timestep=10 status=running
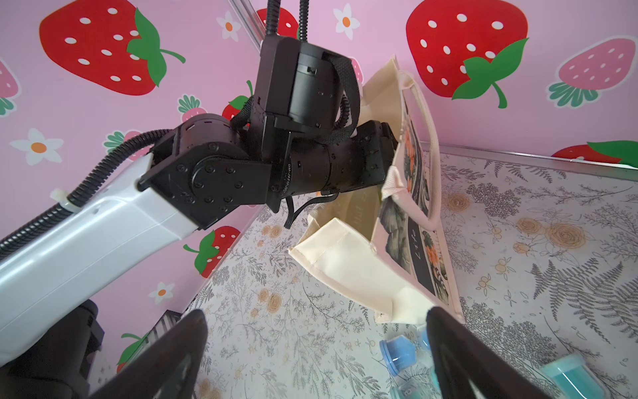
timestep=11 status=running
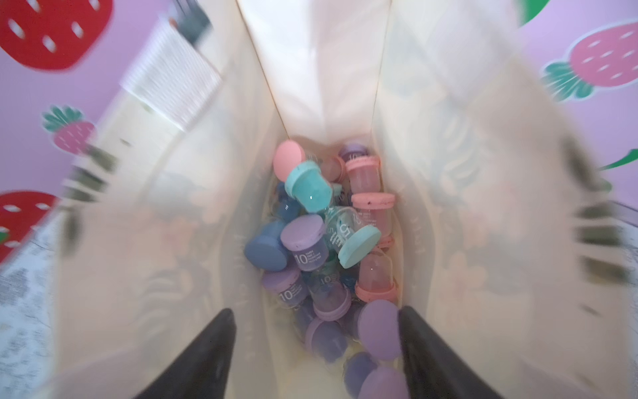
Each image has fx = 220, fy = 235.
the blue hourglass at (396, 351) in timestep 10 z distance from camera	13 inches.
